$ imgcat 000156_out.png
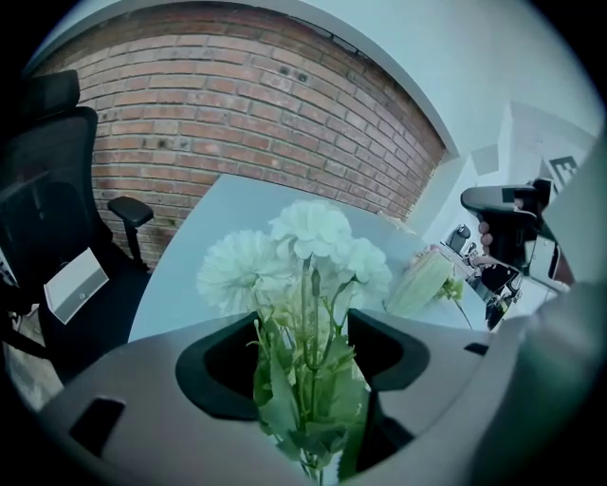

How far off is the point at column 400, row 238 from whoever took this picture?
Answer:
60.9 centimeters
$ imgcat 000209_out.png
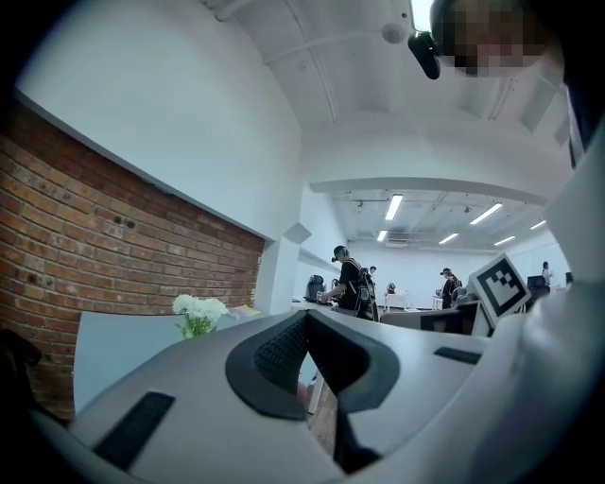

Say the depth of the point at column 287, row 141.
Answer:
146.5 centimeters
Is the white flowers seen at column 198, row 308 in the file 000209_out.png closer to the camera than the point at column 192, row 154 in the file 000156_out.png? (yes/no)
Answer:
Yes
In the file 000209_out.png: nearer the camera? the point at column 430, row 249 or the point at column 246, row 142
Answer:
The point at column 246, row 142
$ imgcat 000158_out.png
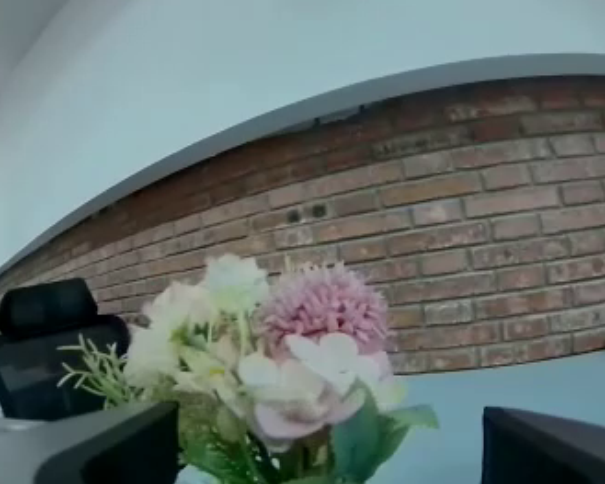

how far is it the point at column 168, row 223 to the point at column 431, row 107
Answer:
86.3 centimeters
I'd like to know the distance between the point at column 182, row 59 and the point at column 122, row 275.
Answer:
81.1 centimeters
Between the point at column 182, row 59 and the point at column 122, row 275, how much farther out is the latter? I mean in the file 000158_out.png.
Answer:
28.5 centimeters
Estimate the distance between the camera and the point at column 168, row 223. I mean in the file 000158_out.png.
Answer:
91.4 centimeters
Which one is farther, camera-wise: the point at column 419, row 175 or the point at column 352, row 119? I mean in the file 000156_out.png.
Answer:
The point at column 419, row 175
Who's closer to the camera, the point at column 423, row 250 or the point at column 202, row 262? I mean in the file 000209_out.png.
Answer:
The point at column 202, row 262
